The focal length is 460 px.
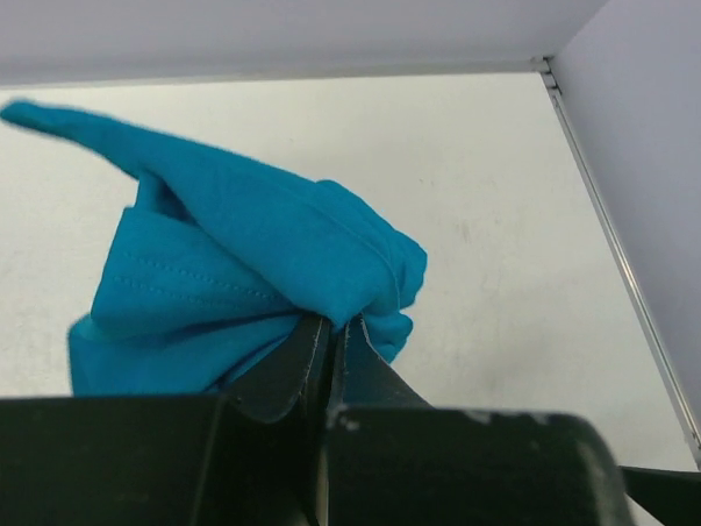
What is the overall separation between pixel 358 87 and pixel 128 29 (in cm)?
29.2

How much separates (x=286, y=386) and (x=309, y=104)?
578mm

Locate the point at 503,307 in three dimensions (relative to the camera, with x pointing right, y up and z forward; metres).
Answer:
(0.200, -0.058, 0.594)

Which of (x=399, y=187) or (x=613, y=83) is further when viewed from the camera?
(x=613, y=83)

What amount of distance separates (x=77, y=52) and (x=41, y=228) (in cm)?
20.0

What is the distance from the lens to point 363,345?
0.105m

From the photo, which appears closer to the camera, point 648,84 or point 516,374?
point 516,374

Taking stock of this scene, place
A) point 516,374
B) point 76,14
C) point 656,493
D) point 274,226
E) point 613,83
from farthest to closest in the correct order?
point 613,83, point 516,374, point 76,14, point 656,493, point 274,226

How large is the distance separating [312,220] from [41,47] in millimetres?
519

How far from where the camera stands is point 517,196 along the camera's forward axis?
656 millimetres

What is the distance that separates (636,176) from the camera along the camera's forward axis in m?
0.684

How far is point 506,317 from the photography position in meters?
0.591

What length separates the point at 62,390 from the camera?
1.432ft

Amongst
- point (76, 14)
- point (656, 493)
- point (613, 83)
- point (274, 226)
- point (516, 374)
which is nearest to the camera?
point (274, 226)

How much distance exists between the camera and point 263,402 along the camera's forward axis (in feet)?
0.240

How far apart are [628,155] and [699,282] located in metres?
0.210

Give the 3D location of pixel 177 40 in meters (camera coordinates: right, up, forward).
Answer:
(-0.200, 0.257, 0.523)

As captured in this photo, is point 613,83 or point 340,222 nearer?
point 340,222

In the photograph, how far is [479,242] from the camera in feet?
2.015

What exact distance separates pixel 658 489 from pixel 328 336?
36.4 centimetres

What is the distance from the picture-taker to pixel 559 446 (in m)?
0.031

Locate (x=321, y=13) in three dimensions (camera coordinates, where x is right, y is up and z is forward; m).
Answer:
(-0.034, 0.297, 0.541)

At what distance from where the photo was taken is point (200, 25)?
512 millimetres
